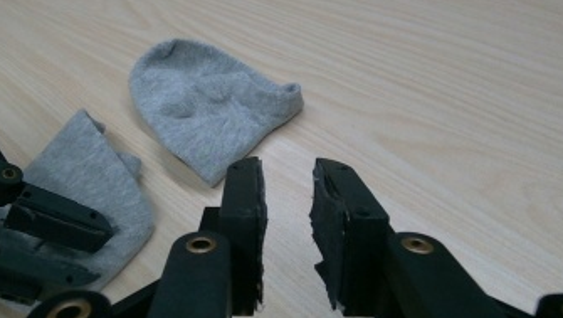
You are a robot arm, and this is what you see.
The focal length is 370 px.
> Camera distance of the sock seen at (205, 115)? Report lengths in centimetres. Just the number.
21.4
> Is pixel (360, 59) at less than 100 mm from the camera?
No.
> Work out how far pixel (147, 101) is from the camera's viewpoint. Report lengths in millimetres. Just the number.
218
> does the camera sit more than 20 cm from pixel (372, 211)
No.
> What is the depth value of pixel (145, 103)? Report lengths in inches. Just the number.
8.5
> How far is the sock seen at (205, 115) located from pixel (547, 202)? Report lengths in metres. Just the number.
0.182
